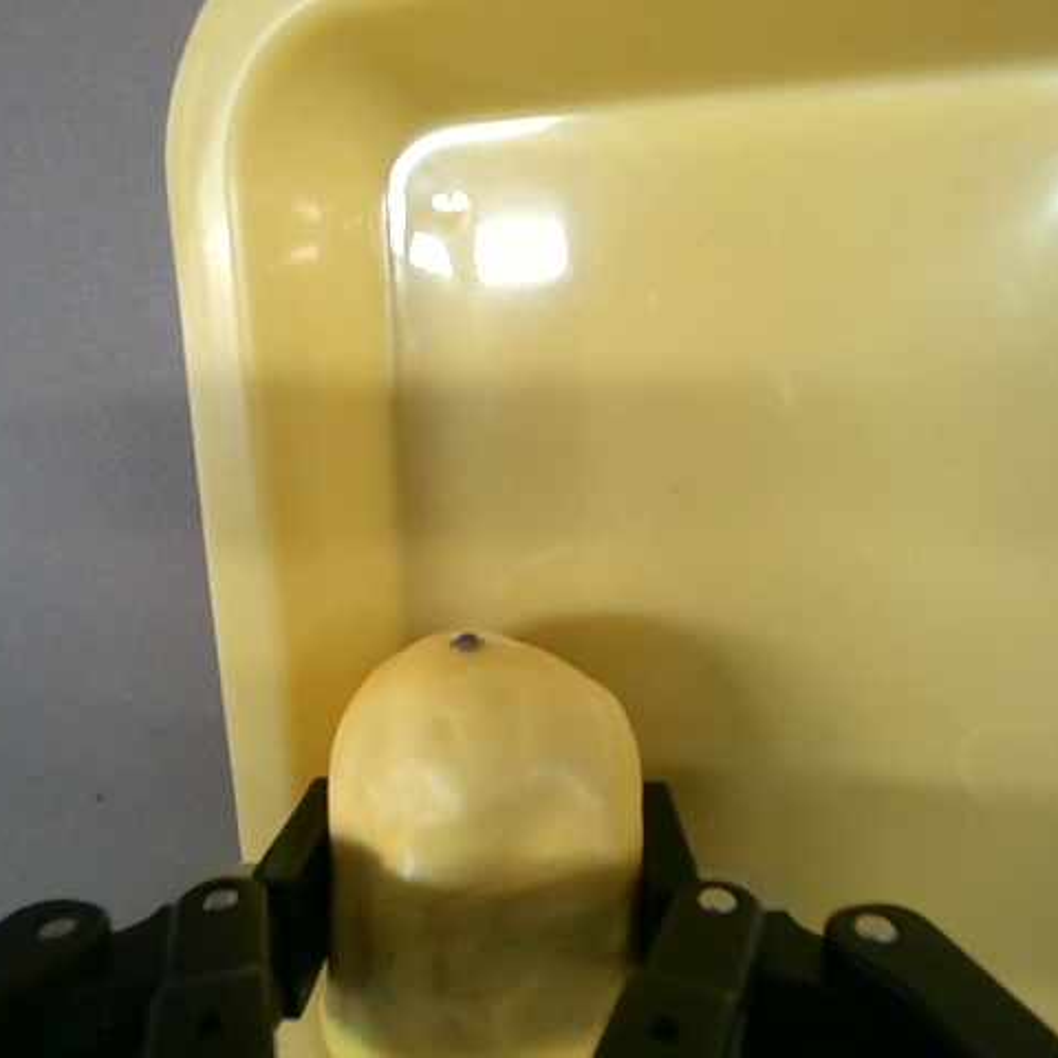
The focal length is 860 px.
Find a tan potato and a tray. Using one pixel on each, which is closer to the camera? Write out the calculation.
Tan potato: at (486, 761), depth: about 11.9 cm
Tray: at (761, 358), depth: about 15.1 cm
Comparison: 11.9 < 15.1
Closer to the camera: tan potato
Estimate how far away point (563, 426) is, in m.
0.167
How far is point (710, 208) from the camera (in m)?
0.148
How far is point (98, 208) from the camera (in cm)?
19.2
